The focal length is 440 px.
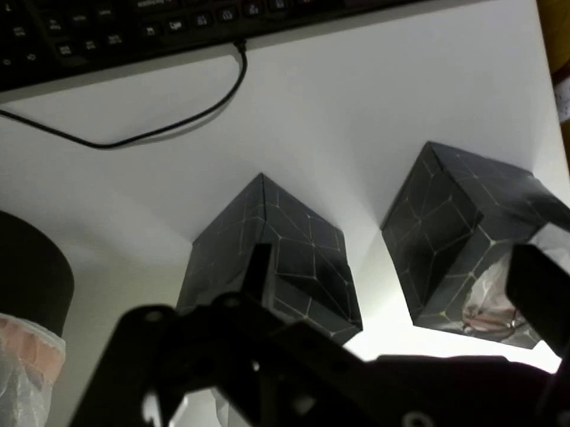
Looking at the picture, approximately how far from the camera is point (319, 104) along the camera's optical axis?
37.3 cm

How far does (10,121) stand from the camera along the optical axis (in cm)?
38.4

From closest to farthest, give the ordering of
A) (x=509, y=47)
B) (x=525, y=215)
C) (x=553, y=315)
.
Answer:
(x=553, y=315)
(x=525, y=215)
(x=509, y=47)

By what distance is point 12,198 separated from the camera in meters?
0.426

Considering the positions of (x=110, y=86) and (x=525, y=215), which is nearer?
(x=525, y=215)

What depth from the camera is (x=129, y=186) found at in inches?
16.45

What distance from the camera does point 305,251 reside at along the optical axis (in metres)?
0.357

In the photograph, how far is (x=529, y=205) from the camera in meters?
0.318

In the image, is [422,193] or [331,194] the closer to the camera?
[422,193]

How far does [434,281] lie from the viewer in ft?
1.042

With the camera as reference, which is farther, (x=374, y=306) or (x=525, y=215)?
(x=374, y=306)

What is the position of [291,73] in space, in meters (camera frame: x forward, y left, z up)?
(0.359, -0.006, 0.115)

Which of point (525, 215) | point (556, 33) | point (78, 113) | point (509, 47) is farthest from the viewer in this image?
point (556, 33)

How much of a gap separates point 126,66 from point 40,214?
181 mm

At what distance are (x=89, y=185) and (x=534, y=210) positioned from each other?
382 mm

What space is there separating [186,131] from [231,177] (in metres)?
0.058

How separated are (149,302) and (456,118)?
37.7cm

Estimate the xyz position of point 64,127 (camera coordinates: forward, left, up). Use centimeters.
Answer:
(38.6, 19.0, 7.4)

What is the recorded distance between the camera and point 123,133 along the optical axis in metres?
0.388

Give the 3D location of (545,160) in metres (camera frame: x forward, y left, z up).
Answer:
(0.399, -0.245, 0.050)

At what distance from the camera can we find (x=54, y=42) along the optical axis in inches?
12.90

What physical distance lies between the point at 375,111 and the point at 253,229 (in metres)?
0.150

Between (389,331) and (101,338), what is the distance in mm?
350
